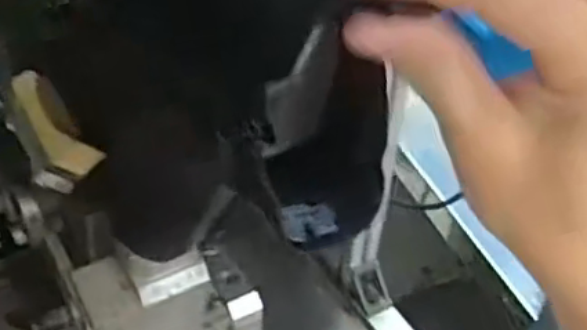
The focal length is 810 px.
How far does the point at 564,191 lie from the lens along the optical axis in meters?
0.24

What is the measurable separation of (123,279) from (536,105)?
426 mm

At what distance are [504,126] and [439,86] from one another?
0.073 ft

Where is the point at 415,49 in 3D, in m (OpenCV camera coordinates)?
(0.035, -0.034, 0.236)

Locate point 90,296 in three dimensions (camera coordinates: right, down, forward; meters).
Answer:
(-0.149, 0.097, 0.594)

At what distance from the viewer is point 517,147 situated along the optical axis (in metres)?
0.23

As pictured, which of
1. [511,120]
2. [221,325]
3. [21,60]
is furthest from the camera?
[221,325]

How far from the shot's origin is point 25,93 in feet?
1.40

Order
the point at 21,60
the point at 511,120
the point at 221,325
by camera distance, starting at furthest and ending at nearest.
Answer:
the point at 221,325
the point at 21,60
the point at 511,120

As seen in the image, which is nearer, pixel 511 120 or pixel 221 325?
pixel 511 120

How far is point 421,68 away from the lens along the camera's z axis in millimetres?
237

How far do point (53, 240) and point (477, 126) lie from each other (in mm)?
453

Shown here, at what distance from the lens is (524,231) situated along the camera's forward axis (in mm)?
253

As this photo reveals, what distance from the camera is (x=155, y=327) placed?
2.171 feet

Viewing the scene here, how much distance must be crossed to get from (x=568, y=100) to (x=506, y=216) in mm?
42

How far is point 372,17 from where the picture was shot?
235 mm

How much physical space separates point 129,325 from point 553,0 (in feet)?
1.52

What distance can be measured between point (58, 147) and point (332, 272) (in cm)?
40.9

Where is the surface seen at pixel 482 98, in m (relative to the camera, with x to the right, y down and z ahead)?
(0.056, -0.019, 0.240)

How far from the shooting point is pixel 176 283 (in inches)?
24.03

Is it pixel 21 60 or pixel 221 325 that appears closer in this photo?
pixel 21 60

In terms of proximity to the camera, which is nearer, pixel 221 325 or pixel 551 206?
pixel 551 206

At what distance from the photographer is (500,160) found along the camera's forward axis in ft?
0.78
